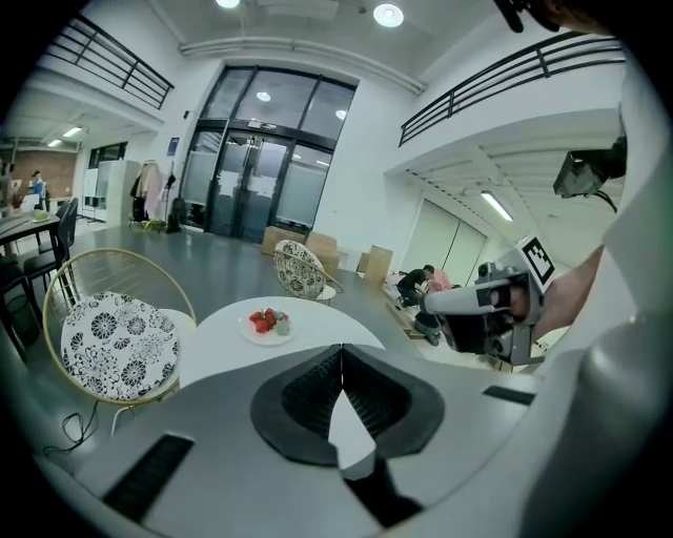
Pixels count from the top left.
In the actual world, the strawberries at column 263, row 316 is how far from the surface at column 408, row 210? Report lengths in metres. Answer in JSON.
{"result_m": 3.99}

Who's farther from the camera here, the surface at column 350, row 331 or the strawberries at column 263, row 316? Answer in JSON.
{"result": "surface at column 350, row 331"}

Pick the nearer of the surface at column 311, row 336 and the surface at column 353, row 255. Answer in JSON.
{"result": "surface at column 311, row 336"}

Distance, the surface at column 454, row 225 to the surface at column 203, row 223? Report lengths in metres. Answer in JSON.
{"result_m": 6.61}

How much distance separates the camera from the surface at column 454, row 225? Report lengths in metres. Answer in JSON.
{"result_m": 3.92}

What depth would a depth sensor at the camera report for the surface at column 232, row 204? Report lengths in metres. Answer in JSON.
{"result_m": 3.05}

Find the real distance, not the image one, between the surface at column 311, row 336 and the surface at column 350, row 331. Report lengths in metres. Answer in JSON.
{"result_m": 0.13}

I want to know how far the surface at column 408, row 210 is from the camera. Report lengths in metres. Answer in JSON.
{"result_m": 3.52}

